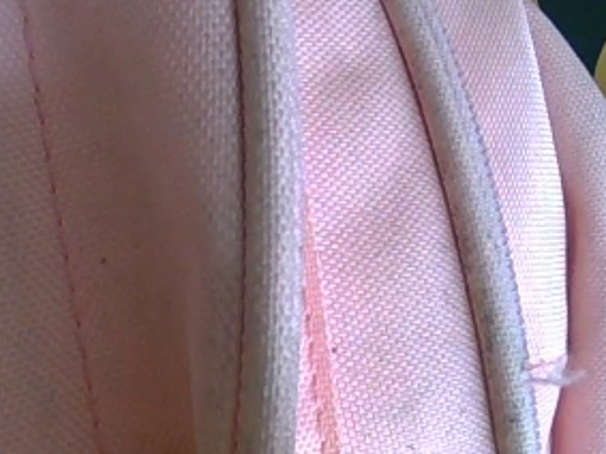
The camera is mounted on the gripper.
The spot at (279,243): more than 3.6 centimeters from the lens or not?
Yes

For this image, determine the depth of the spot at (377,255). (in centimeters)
11.1 centimeters

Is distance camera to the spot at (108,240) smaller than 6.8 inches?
Yes

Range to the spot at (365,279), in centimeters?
11.0 centimeters

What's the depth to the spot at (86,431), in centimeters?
9.1 centimeters

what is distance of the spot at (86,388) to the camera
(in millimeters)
91 millimeters

